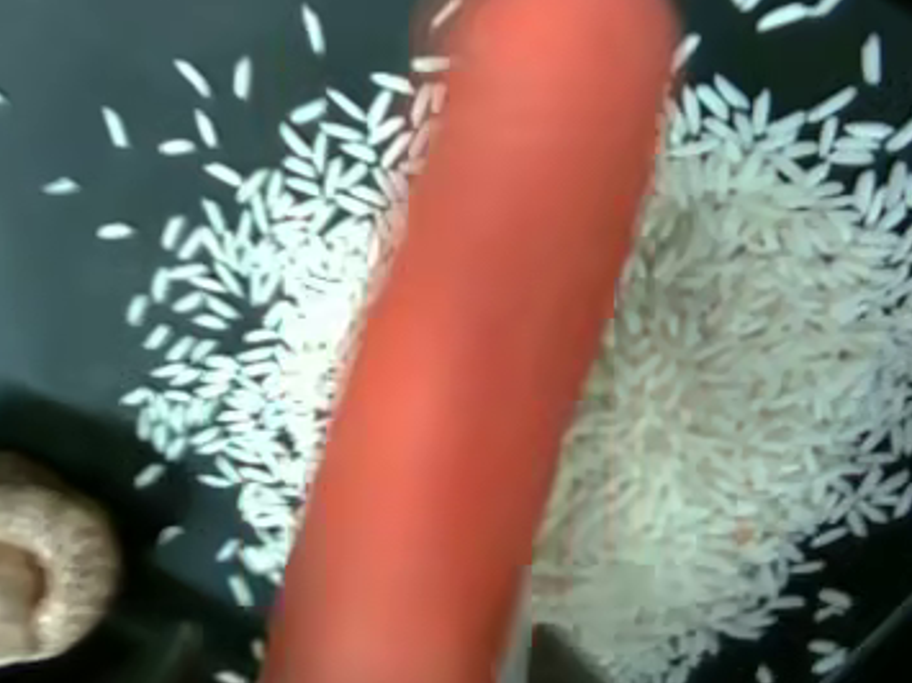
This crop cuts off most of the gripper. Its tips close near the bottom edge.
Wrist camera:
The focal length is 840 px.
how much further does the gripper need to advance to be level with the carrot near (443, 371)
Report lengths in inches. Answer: Approx. 1.1 inches
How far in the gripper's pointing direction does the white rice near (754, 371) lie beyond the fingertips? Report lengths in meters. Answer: Approx. 0.050 meters
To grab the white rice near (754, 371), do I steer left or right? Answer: Right
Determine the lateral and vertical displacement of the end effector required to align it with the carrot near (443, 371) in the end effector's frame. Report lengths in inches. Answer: Right: 0.4 inches, up: 0.9 inches
